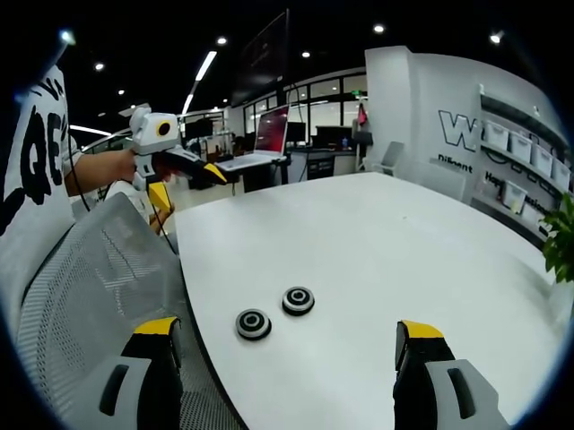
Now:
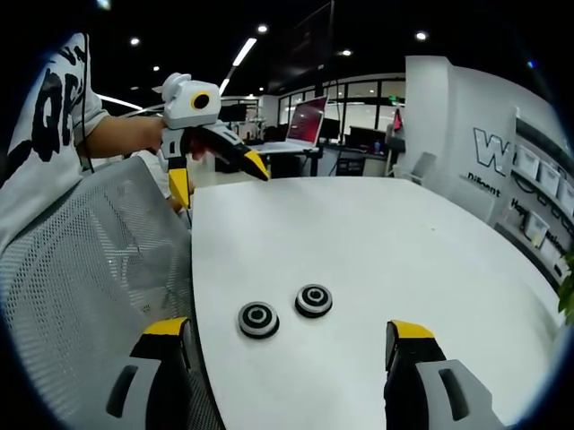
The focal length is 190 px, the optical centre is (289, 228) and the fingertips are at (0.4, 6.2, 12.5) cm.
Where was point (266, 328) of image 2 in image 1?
[260, 330]
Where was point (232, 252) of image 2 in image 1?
[218, 266]
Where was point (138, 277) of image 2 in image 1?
[140, 303]
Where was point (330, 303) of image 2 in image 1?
[312, 301]
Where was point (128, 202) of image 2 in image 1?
[119, 236]
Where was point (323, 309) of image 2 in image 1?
[307, 307]
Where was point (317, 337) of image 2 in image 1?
[306, 333]
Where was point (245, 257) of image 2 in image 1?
[231, 271]
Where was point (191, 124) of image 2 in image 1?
[157, 149]
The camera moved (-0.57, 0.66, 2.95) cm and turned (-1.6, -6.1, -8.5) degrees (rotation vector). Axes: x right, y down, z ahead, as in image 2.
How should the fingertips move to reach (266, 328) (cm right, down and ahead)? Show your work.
Same point in image 1: (260, 330)
Lens distortion: too large to triangulate
Depth by eye ≈ 17.2 cm
Right of the camera ≈ -2.3 cm
Down from the camera ≈ 10.1 cm
Offset = (right, down, depth) - fingertips = (-2.3, 10.1, 17.2) - (0.4, 6.2, 12.5) = (-2.7, 3.9, 4.7) cm
Is that point where the fingertips would close? no
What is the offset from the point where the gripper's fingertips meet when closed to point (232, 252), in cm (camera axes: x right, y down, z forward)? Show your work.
Same point in image 1: (218, 266)
Lens distortion: small
With the camera's turn undone = (218, 266) rotated by (1.6, 6.1, 8.5) degrees = (236, 250)
Shift in x = 236 - 232 = 4 px, too small to triangulate
Depth by eye ≈ 30.2 cm
Right of the camera ≈ -9.3 cm
Down from the camera ≈ 3.9 cm
Offset = (right, down, depth) - fingertips = (-9.3, 3.9, 30.2) - (0.4, 6.2, 12.5) = (-9.7, -2.3, 17.7) cm
Is that point where the fingertips would close? no
